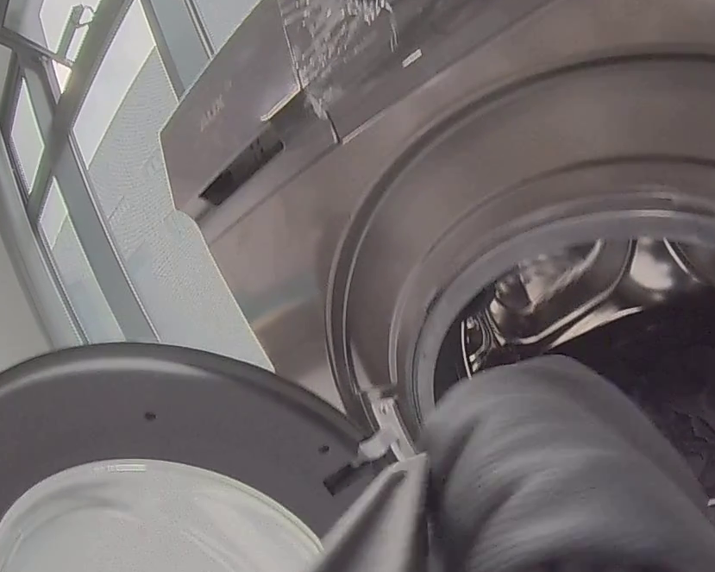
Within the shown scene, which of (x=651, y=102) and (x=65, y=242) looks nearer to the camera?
(x=651, y=102)

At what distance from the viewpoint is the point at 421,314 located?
296 mm

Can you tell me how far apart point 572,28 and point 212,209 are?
1.051 ft

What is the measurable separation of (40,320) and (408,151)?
412.5 centimetres

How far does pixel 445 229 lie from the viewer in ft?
0.856

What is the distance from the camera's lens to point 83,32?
187.3 centimetres

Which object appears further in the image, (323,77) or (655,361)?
(655,361)

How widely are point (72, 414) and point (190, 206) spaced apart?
0.644 feet

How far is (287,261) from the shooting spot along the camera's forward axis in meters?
0.352

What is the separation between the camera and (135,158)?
192.9 centimetres

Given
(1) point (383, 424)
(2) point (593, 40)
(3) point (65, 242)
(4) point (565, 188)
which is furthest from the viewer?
(3) point (65, 242)

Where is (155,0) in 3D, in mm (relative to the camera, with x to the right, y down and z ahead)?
(-746, -951, 1336)

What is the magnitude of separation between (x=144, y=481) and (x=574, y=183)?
0.341m

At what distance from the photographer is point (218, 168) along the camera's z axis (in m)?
0.341

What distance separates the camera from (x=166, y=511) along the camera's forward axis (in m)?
0.293

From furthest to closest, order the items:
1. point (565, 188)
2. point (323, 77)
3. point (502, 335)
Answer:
point (502, 335), point (323, 77), point (565, 188)

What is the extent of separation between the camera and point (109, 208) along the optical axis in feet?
7.654

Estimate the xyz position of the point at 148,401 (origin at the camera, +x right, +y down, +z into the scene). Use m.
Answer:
(-0.150, 0.083, 0.313)

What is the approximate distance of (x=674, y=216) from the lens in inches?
6.71

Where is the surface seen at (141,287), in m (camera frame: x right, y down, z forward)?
(-1.154, 0.029, 2.353)

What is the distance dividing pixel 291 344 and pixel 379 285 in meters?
0.127

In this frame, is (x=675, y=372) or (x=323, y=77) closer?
(x=323, y=77)

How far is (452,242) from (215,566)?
0.264 m
